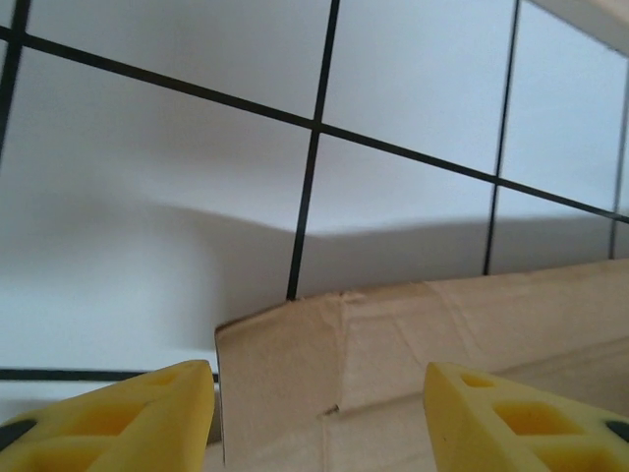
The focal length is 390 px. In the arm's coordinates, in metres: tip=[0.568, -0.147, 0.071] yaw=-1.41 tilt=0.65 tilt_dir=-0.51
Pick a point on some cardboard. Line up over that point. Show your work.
Cardboard: at (321, 373)
Where the gripper would land: (260, 340)
Gap right in the image ≈ 0.025 m
Gap up in the image ≈ -0.015 m
Image right, in the arm's axes = (cos(yaw), sin(yaw)) = (cos(-1.41), sin(-1.41)) = (0.160, -0.987)
Image up, in the arm's axes = (-sin(yaw), cos(yaw)) = (0.987, 0.160)
Move = gap right × image right + gap up × image up = 0.025 × (0.160, -0.987) + (-0.015) × (0.987, 0.160) = (-0.011, -0.027) m
New position = tip + move = (0.568, -0.147) + (-0.011, -0.027) = (0.557, -0.174) m
Length of the move = √((-0.011)² + (-0.027)²) = 0.029 m
Lined up to begin with (within 0.02 m)? 0.029 ≥ 0.02, so no
